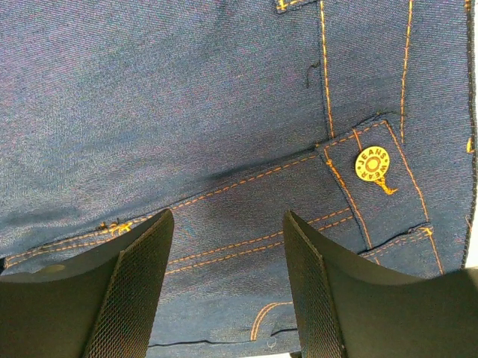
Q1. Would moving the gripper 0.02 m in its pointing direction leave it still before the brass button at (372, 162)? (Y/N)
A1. Y.

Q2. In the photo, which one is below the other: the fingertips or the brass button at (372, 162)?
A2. The fingertips.

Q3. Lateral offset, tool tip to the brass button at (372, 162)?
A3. Right by 0.081 m.

